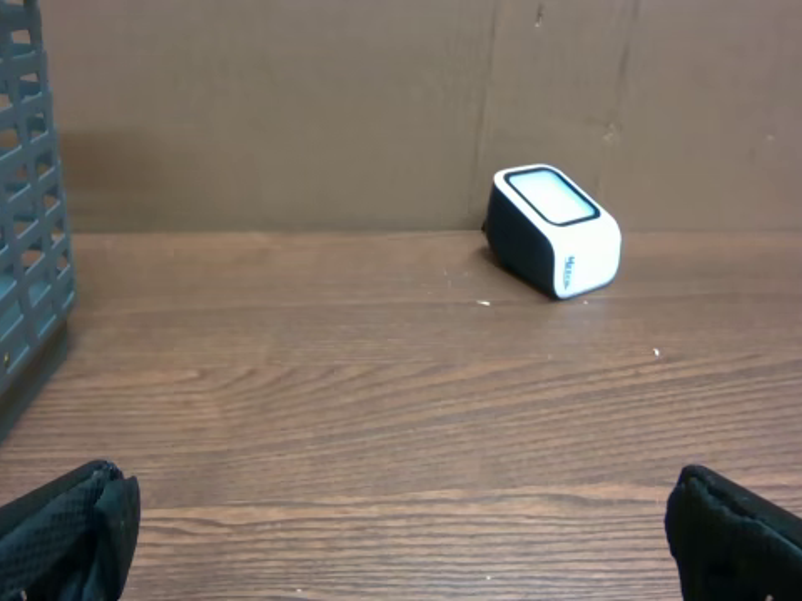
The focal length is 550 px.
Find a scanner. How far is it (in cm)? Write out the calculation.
Pixel: (555, 232)
Edge pixels: (492, 184), (607, 284)
Apparent size = √((607 - 492)² + (284 - 184)²) = 152 px
Real size ≈ 14.4 cm
Depth = focal length · real size / apparent size = 550 · 14.4 / 152 = 52.1 cm
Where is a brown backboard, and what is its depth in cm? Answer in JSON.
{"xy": [271, 116], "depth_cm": 56.4}
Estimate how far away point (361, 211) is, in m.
0.623
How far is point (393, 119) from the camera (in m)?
0.574
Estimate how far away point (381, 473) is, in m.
0.316
